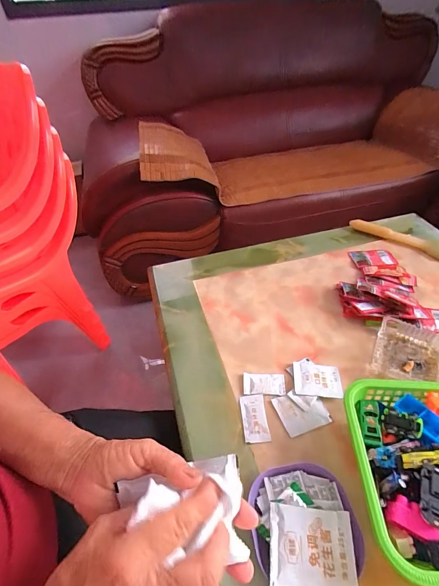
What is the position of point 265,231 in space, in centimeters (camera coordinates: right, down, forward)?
(17.9, -24.2, 122.3)

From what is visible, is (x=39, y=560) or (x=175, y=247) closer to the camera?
(x=39, y=560)

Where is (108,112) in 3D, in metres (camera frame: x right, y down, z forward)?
(-0.502, -0.814, 1.369)

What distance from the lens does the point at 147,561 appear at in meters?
0.20

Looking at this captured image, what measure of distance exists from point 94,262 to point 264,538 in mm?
1523

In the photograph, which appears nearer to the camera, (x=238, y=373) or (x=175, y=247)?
(x=238, y=373)

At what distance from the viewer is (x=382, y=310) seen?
0.64m

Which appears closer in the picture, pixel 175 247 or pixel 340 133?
pixel 175 247

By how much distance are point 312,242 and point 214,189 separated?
0.44 metres

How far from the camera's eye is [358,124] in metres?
1.64

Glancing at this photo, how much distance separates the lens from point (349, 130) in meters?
1.65

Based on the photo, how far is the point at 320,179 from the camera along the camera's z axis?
127.3cm

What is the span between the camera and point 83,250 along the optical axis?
65.13 inches

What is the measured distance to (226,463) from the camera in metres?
0.27

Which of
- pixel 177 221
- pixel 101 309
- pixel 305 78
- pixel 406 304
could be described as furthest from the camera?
pixel 305 78

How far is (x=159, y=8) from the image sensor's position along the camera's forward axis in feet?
5.04

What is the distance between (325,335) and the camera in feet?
2.06

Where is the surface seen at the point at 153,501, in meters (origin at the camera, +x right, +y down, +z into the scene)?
(-0.048, 0.151, 0.230)

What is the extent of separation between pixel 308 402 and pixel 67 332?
3.357 feet

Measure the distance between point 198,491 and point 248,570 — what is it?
74mm

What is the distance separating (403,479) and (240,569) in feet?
0.81

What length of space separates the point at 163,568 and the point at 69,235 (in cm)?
81.6

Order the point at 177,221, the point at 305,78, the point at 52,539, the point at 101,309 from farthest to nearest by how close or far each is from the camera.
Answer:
the point at 305,78, the point at 101,309, the point at 177,221, the point at 52,539
